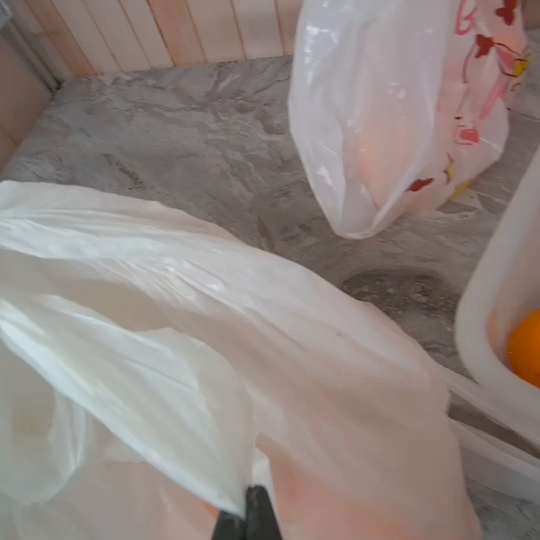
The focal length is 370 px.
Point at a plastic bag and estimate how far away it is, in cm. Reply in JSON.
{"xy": [413, 52], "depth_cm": 24.9}
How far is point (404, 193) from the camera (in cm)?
25.5
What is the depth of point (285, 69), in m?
0.52
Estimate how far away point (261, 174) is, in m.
0.44
